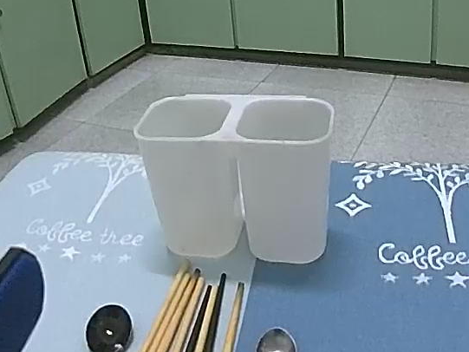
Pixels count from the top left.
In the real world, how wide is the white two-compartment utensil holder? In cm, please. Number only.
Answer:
14.4
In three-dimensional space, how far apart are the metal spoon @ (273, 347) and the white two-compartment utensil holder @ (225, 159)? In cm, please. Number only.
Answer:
14.5
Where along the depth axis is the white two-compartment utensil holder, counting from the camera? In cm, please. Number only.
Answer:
40.1
